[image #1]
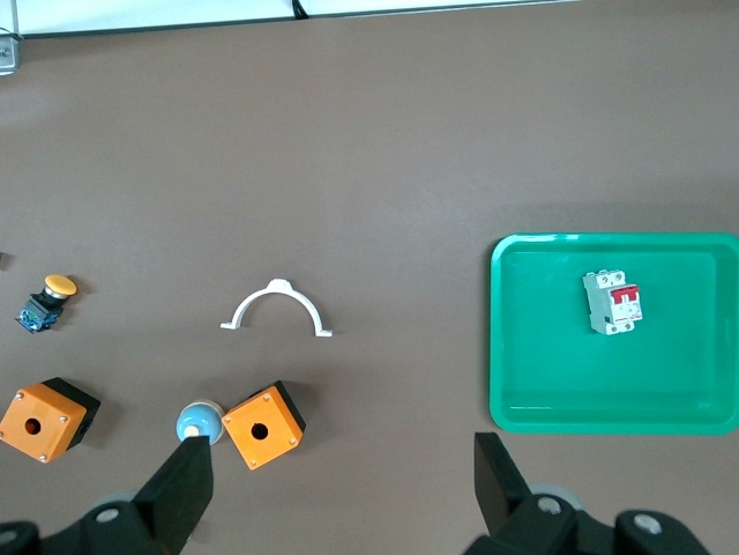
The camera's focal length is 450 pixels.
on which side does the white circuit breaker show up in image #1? Right
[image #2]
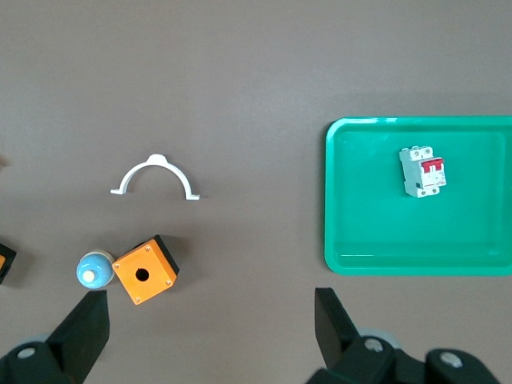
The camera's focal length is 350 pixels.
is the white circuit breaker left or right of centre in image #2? Right
